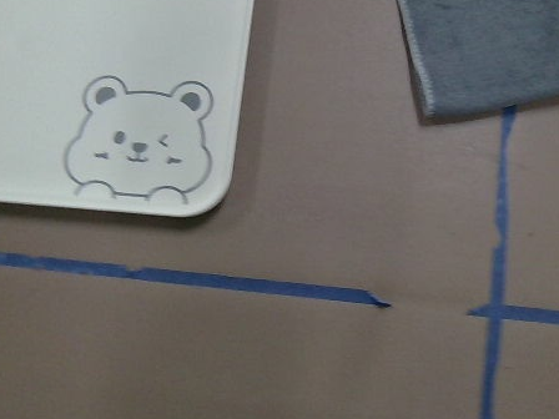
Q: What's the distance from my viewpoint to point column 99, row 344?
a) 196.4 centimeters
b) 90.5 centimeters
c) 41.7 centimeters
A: c
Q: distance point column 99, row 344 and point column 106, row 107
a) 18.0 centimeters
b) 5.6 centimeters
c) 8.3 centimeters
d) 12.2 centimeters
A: a
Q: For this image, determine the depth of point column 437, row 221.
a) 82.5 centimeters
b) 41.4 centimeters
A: b
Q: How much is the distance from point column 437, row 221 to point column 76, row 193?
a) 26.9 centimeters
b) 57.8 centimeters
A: a
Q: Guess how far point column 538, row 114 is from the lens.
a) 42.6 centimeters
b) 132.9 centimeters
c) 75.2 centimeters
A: a
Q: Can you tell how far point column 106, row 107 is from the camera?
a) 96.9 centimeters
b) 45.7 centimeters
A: b
